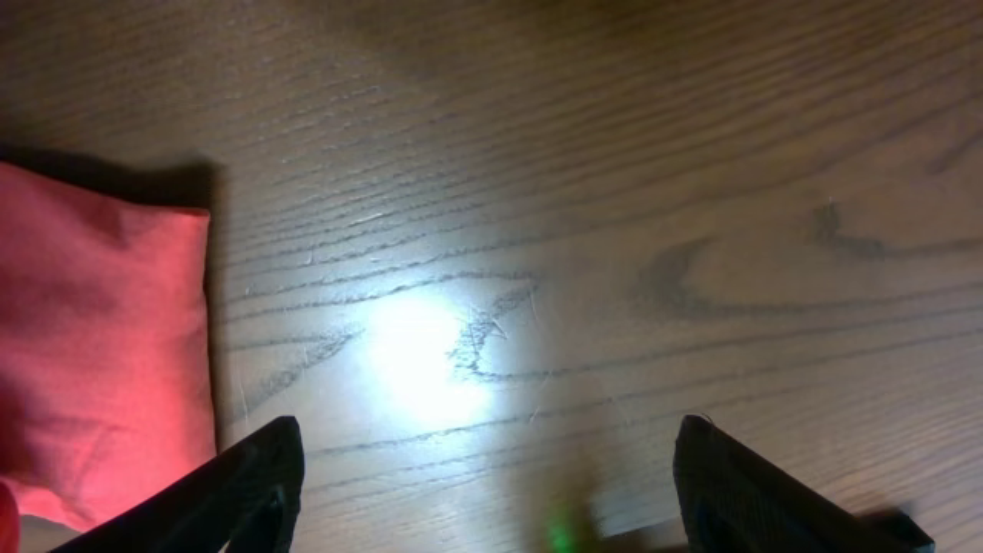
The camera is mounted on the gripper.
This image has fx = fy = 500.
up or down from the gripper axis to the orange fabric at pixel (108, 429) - down
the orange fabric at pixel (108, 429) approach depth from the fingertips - 8.4 cm
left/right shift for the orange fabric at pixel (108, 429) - left 15.5 cm
